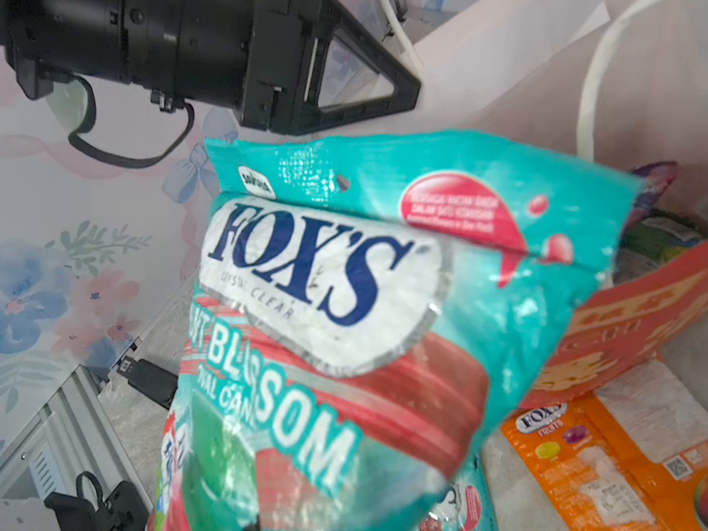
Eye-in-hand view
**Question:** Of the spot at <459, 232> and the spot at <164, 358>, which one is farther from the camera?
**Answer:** The spot at <164, 358>.

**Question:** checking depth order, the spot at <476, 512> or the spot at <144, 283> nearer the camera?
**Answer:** The spot at <476, 512>.

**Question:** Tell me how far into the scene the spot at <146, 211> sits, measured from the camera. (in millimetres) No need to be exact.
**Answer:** 605 mm.

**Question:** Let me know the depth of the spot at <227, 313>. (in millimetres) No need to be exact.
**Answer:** 105 mm.

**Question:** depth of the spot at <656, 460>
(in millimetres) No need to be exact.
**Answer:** 327 mm.

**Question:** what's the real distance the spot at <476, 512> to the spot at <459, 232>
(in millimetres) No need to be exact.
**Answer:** 351 mm.

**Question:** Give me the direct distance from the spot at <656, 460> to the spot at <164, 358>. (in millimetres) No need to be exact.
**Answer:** 525 mm.

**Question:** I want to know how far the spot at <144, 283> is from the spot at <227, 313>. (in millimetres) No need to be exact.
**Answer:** 614 mm.

